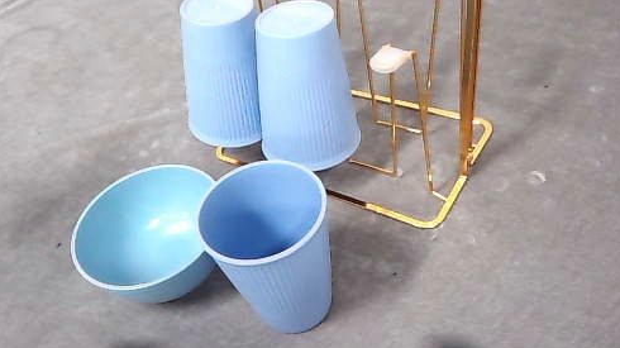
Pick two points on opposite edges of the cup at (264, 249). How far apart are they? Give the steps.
Physical span: about 11.2 cm
Edge pixels: (259, 162), (270, 324)
Apparent span = sqrt((270 - 259)^2 + (324 - 162)^2) = 162 px
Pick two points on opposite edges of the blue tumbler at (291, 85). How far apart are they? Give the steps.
Physical span: about 6.7 cm
Edge pixels: (258, 88), (348, 82)
Apparent span = sqrt((348 - 258)^2 + (88 - 82)^2) = 90 px
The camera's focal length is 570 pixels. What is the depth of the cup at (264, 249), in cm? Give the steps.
Depth = focal length * physical span / apparent span = 570 * 11.2 / 162 = 39.4 cm
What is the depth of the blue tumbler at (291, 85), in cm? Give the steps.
Depth = focal length * physical span / apparent span = 570 * 6.7 / 90 = 42.4 cm
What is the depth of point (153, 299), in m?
0.412
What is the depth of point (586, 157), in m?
0.452
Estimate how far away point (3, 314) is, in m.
0.477
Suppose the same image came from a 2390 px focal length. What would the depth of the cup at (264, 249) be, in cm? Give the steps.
Depth = focal length * physical span / apparent span = 2390 * 11.2 / 162 = 165.2 cm
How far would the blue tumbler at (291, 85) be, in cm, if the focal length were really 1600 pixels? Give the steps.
Depth = focal length * physical span / apparent span = 1600 * 6.7 / 90 = 119.1 cm
